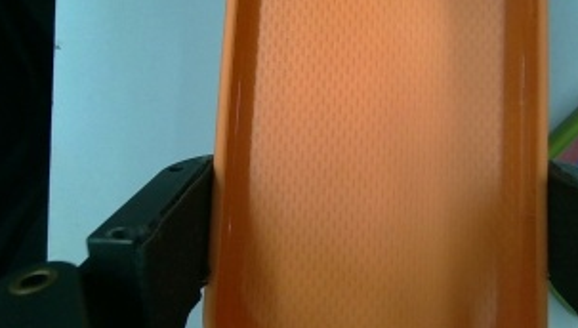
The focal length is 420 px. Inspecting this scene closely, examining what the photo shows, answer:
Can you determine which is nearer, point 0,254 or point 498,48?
point 498,48

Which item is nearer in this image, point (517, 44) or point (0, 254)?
point (517, 44)

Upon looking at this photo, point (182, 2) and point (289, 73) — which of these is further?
point (182, 2)

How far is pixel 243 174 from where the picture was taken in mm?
88

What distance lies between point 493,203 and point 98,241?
72mm

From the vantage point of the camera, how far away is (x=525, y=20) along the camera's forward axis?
0.276 ft

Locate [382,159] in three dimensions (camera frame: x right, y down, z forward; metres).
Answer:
(0.020, -0.001, 0.086)

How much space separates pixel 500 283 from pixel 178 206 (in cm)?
6.4

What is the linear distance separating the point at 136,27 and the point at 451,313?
0.171 meters

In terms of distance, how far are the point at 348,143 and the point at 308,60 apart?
2.0 centimetres

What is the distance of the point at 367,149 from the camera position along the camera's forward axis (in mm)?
86

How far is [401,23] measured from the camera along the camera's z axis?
3.47 inches

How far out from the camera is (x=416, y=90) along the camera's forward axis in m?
0.087

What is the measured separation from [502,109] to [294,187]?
1.89 inches

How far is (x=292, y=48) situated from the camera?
90 millimetres

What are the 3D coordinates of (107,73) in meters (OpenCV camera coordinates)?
(-0.078, -0.039, 0.187)

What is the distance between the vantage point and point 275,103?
89 millimetres

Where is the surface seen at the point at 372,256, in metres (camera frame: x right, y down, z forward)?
(0.017, 0.019, 0.084)

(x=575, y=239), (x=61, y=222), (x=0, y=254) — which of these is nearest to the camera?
(x=575, y=239)

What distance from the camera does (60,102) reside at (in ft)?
0.612

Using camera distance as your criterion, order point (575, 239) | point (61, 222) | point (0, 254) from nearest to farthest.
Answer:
point (575, 239)
point (61, 222)
point (0, 254)

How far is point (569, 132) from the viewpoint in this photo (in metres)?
0.163
